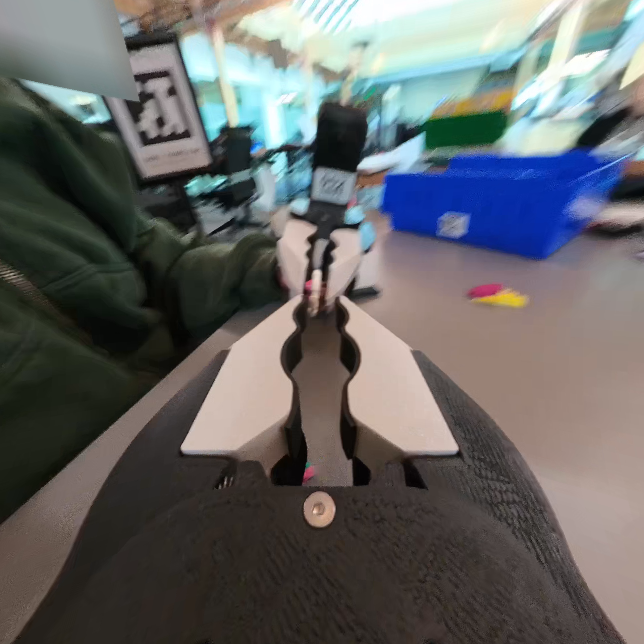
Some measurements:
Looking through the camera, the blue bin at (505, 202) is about 35.9 cm away.
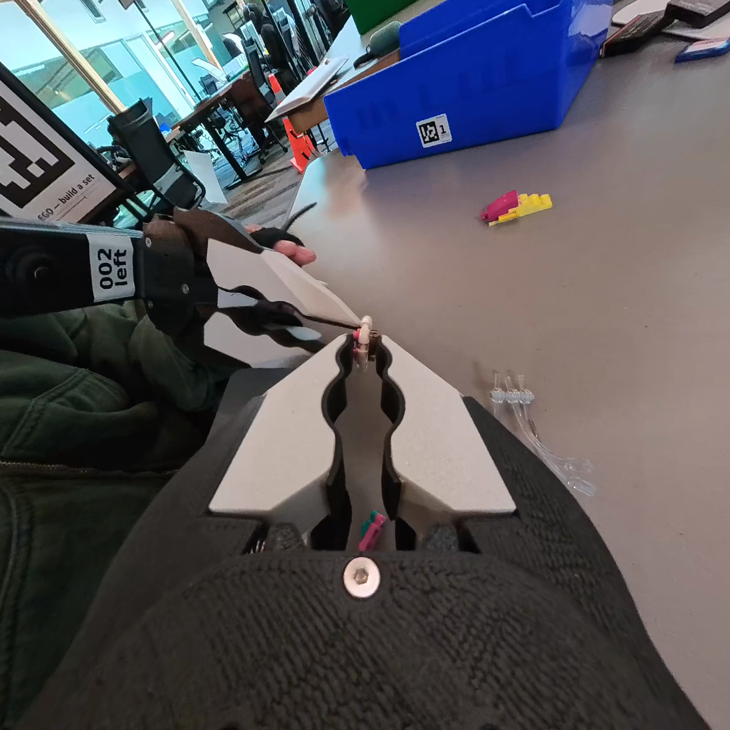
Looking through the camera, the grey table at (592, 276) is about 19.9 cm away.
